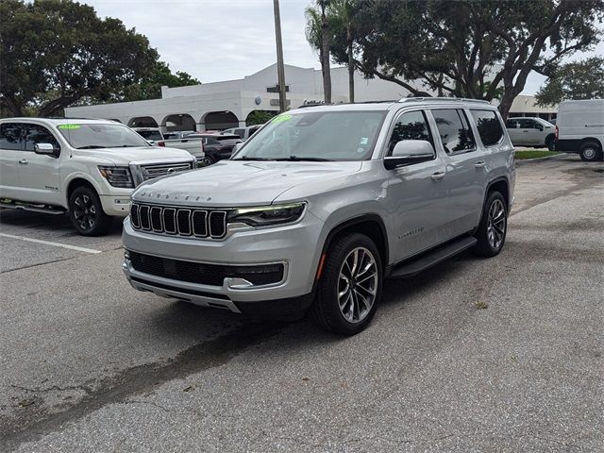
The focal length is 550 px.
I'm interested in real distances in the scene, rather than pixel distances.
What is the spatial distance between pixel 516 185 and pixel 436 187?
10.5m

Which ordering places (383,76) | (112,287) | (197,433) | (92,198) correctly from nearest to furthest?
1. (197,433)
2. (112,287)
3. (92,198)
4. (383,76)

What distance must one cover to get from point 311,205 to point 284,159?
1242mm

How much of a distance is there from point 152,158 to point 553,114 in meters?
73.9

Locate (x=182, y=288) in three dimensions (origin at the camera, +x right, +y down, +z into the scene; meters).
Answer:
(-0.87, 0.45, 4.02)

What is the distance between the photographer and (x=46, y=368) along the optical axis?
13.0 ft

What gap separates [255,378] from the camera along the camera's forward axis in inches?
145

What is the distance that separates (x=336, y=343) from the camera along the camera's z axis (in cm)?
421

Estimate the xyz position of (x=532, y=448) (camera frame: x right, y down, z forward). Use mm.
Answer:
(1191, 1147, 2838)

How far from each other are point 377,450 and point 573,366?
1.73 meters

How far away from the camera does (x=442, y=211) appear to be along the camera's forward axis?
549 cm

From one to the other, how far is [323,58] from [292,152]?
24099mm

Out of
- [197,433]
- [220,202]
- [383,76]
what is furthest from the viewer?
[383,76]

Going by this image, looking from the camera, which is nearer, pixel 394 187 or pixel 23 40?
pixel 394 187

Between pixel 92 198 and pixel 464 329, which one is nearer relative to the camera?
pixel 464 329

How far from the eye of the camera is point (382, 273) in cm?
470

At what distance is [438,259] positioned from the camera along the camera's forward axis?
532 cm

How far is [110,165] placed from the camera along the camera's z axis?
335 inches

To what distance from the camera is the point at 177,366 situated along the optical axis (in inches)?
155

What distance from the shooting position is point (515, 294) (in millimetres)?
5324

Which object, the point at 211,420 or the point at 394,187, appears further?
the point at 394,187

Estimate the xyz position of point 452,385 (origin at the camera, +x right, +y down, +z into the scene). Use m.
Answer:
(0.96, 1.02, 3.51)

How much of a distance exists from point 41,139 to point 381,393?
8322 mm
